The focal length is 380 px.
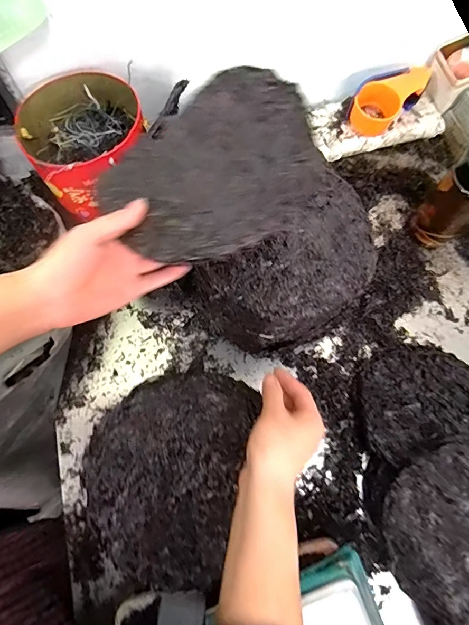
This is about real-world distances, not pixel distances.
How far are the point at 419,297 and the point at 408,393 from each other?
0.167m

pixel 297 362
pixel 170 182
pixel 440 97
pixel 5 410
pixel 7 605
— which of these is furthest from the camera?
pixel 440 97

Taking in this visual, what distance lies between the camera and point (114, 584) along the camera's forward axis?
498 millimetres

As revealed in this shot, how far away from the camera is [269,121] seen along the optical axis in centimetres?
32.4

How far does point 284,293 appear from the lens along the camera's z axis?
1.356 ft

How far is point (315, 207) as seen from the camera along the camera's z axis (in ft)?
1.448

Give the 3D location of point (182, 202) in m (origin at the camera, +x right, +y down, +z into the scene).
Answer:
(-0.044, -0.092, 0.319)

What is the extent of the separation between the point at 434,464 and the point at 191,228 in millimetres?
422

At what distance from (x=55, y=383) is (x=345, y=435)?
43.6 centimetres

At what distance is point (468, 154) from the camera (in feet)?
1.688

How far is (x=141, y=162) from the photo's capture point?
0.347 m

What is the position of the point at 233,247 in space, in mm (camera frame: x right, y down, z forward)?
(-1, -50, 292)

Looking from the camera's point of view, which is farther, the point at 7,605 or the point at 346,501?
the point at 346,501

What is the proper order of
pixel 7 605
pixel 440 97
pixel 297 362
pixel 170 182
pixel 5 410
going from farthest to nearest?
1. pixel 440 97
2. pixel 297 362
3. pixel 5 410
4. pixel 7 605
5. pixel 170 182

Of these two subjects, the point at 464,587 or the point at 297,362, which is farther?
the point at 297,362

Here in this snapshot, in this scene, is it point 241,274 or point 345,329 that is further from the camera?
point 345,329

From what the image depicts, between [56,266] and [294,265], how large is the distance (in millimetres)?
241

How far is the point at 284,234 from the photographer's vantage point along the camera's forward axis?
435 mm

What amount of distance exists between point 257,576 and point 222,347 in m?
0.364

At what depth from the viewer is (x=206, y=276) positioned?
0.425m

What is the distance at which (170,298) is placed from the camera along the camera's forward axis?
620 mm

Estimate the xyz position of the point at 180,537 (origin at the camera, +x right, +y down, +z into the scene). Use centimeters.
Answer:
(-5.5, 22.7, 38.4)

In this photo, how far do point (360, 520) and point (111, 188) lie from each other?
0.520 m
